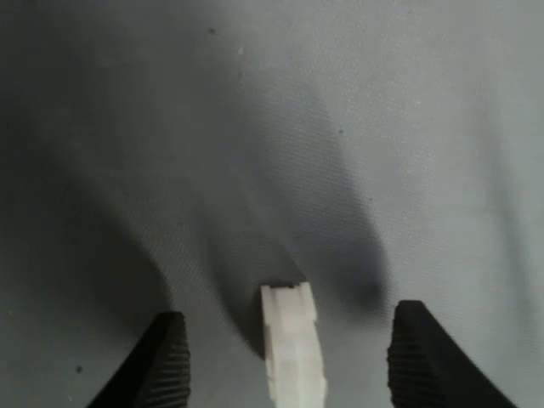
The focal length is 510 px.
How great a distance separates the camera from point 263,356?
0.437 feet

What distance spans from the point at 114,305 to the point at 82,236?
1.9cm

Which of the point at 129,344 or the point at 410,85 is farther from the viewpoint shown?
the point at 129,344

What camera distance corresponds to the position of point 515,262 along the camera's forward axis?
0.125 m

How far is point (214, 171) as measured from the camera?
4.37 inches

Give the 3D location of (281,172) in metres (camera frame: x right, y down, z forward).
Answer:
(0.002, -0.007, 0.112)

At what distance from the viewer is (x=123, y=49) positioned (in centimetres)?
10.1

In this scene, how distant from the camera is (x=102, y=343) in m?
0.127

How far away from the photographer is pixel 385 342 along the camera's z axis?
0.436ft

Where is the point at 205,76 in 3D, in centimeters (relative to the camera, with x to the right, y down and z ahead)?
(-1.3, -2.5, 10.3)

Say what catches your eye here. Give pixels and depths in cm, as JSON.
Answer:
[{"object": "white terminal", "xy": [293, 353], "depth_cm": 10.8}]

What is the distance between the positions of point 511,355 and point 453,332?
0.018 meters

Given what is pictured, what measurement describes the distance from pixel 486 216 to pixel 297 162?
46 millimetres

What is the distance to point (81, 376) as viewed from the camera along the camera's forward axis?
132 millimetres

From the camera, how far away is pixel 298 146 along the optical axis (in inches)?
4.32

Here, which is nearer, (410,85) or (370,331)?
(410,85)

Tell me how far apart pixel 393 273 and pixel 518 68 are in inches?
2.06
